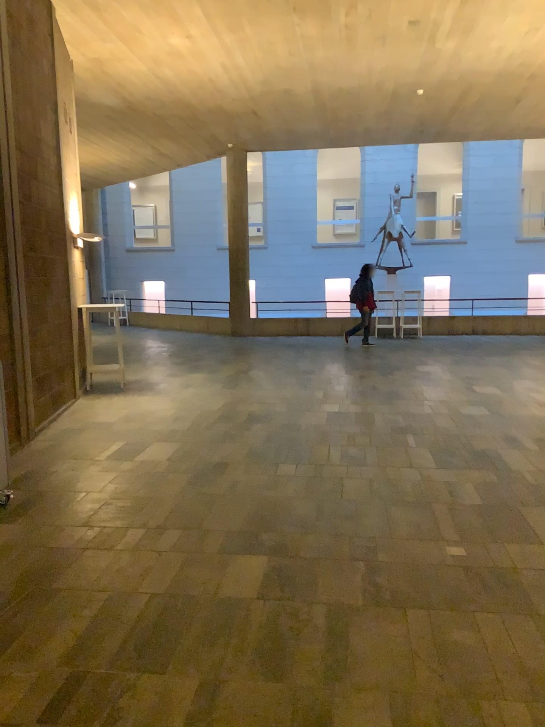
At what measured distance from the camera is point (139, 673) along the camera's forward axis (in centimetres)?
235

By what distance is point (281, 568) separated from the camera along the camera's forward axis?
3.20 metres

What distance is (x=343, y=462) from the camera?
4.93 metres

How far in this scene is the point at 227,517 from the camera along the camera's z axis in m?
3.88

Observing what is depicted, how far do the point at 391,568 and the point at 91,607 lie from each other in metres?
1.52

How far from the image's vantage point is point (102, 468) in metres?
4.82

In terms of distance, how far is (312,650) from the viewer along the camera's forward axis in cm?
248

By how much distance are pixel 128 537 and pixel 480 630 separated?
6.61 ft

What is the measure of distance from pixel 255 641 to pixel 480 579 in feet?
4.03

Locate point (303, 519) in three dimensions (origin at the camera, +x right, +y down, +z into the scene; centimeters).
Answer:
(21, 104, 383)

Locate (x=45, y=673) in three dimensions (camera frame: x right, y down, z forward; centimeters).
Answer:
(-89, 125, 237)

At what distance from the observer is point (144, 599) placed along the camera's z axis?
2891mm

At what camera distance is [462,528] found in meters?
3.65

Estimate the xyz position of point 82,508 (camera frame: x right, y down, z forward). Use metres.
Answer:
(-1.26, 1.02, 4.02)

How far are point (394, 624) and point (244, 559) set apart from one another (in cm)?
95

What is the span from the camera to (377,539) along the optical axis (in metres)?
3.52
